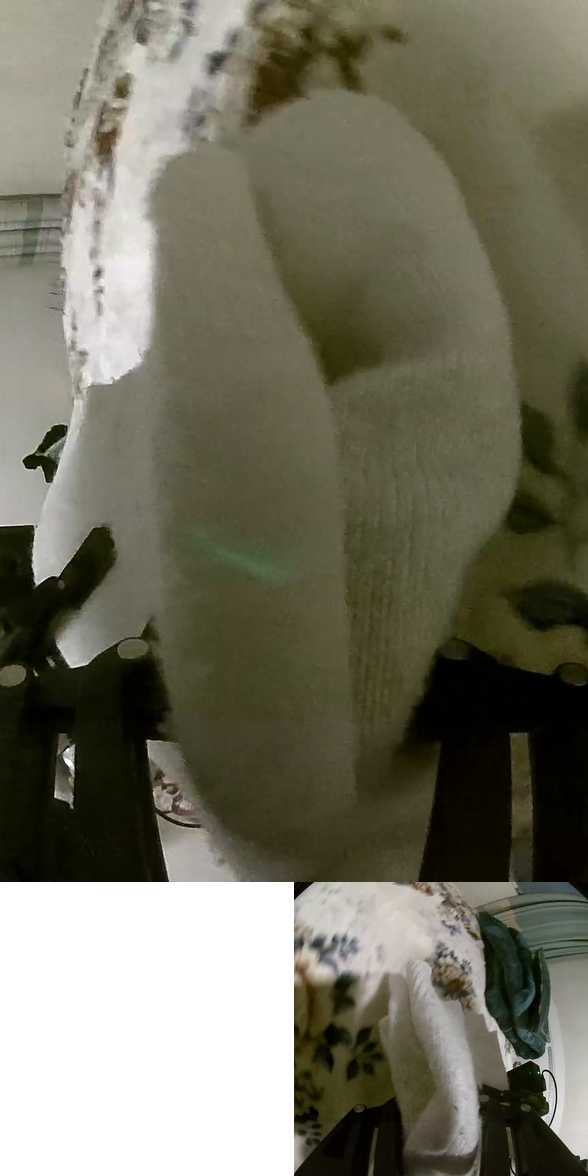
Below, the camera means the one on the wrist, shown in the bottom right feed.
How far is the floral blanket at (327, 1040) from me, looking through this camera? Answer in centimetres. A rough figure will do. 9 centimetres.
Give the depth of the surface at (347, 1014) relative to the camera. Answer in centimetres. A rough figure will do. 11 centimetres.
Let me know the depth of the surface at (377, 945). Answer in centimetres. A rough figure will do. 15 centimetres.
please estimate depth for the surface at (347, 1089)
Answer in centimetres. A rough figure will do. 10 centimetres.
How much distance lies between the surface at (544, 1049) and the floral blanket at (327, 1040), point to point? Answer in centimetres. A rough figure will do. 112 centimetres.
How far apart are the surface at (516, 930) and the surface at (377, 945) in real space, point to point? Answer in centimetres. A rough figure will do. 92 centimetres.
How much distance separates the camera from the surface at (535, 997)? Answer in centimetres. A rough figure will do. 43 centimetres.
